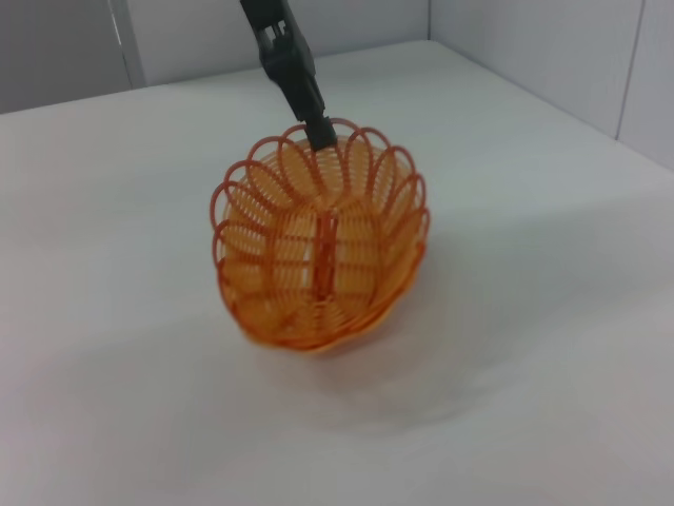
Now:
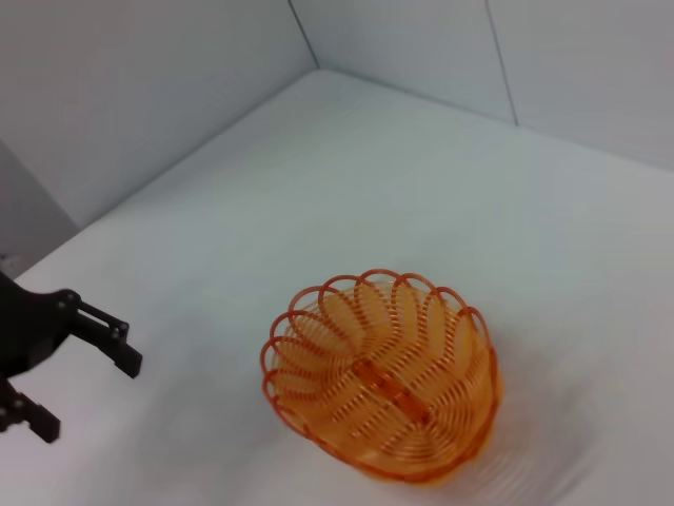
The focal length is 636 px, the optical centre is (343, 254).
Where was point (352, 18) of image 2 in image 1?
out of view
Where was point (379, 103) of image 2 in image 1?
[480, 86]
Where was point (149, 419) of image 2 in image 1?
[168, 248]
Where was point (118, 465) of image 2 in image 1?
[124, 274]
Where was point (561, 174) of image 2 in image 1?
[648, 191]
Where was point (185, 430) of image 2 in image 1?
[203, 268]
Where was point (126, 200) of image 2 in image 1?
[202, 80]
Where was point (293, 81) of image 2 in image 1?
[399, 44]
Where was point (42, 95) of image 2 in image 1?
out of view
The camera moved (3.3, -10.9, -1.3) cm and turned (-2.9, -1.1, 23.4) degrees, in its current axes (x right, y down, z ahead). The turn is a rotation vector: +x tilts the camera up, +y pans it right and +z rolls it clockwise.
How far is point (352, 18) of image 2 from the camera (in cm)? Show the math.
Match in image 1: out of view, so can't triangulate
Depth by eye ≈ 74.0 cm
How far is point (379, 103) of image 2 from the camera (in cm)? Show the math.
Match in image 1: (480, 86)
Lens distortion: small
With the camera's turn undone = (480, 86) rotated by (2.9, 1.1, -23.4) degrees = (409, 7)
Shift in y = 7 - 103 = -96 px
Pixels from centre = 7 - 254 = -247 px
Depth = (focal length * move down - pixels from centre * move ahead) / shift = (636 * (-10.9) - (-247) * (-1.3)) / (-96) = (-6932.4 - 321.1) / (-96) = -7253.5 / (-96) = 75.6 cm
